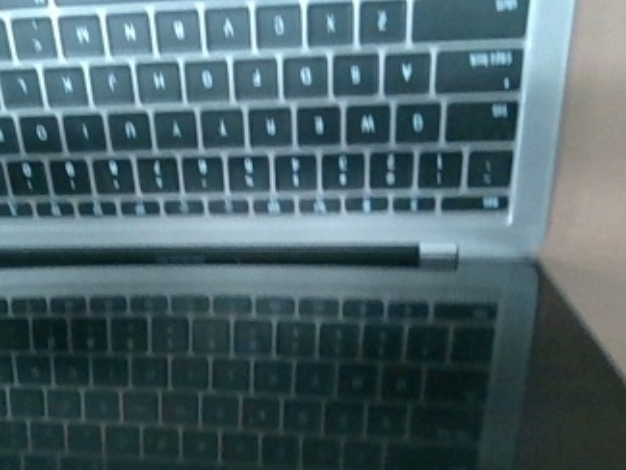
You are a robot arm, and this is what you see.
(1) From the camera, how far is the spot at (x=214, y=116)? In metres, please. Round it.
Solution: ~0.30 m.
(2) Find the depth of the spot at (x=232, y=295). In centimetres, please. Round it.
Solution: ~28 cm.
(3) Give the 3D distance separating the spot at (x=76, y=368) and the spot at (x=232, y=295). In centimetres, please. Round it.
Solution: ~8 cm.
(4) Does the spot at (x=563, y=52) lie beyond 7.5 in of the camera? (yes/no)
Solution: Yes.
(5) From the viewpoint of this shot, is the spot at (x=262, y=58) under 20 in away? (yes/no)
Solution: Yes.
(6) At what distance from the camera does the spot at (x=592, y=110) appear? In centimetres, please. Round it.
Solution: ~30 cm.
